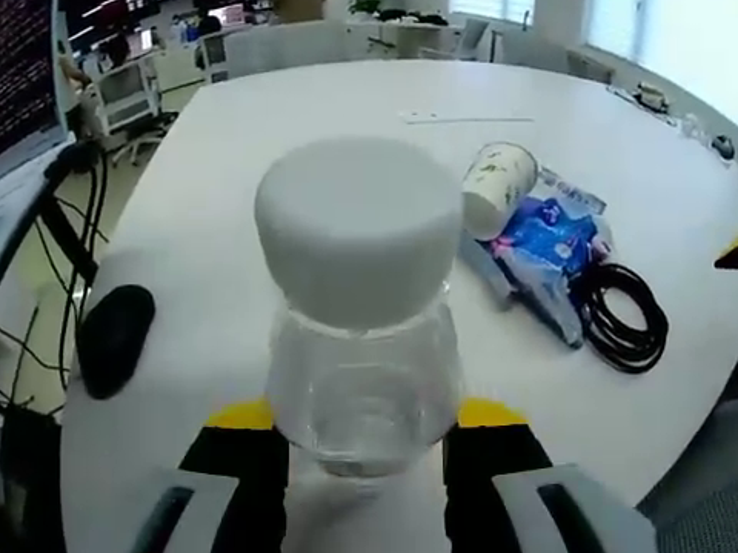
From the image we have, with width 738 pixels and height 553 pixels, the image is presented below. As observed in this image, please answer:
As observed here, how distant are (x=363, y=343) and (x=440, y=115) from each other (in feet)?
1.816

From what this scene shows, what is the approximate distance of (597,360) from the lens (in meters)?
0.201

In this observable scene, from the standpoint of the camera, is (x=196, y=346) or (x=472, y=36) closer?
(x=196, y=346)

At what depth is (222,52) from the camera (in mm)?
1875

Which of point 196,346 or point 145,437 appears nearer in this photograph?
point 145,437

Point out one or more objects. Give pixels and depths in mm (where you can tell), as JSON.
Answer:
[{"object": "clear bottle", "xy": [360, 329]}, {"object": "table", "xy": [326, 122], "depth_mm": 493}]

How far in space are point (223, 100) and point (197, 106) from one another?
0.072 m

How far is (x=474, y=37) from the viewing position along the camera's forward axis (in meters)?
2.034

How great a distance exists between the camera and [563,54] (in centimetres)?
121.2

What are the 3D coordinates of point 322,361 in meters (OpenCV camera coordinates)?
(-0.010, 0.019, 0.069)

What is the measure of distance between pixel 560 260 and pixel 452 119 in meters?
0.367

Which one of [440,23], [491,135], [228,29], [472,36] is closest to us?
[491,135]

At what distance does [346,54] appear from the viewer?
942mm

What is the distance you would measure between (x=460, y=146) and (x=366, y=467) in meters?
0.447

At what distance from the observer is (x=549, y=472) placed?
5.7 centimetres

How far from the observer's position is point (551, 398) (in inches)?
7.30

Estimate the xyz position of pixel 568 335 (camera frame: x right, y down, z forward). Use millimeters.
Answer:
(149, 46, 208)

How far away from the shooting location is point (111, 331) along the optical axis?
190mm
